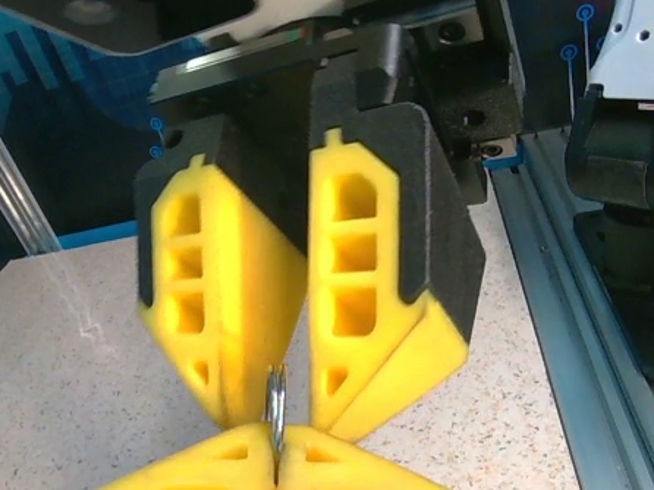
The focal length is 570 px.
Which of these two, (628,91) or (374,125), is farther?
(628,91)

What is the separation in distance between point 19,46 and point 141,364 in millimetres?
488

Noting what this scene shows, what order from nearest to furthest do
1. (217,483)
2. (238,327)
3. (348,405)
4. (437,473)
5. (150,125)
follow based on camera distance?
(217,483) → (348,405) → (238,327) → (437,473) → (150,125)

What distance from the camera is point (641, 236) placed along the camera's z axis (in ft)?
1.34

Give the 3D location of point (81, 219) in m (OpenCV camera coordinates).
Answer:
(-0.390, -0.041, 0.871)

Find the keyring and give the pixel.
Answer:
(274, 399)

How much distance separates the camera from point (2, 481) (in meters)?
0.44

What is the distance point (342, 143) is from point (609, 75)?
31.9 centimetres

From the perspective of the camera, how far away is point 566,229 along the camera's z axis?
1.762ft

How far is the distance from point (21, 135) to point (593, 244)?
751 mm

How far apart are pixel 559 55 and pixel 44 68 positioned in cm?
64.5

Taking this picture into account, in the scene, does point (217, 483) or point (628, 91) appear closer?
point (217, 483)

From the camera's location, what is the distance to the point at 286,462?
0.250ft

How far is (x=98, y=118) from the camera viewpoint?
77.1 cm

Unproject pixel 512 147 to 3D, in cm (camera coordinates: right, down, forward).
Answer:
(5.0, -2.6, 16.0)

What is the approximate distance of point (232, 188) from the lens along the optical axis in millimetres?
138

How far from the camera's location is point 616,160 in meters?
0.37

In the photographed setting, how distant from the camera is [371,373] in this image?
109 mm
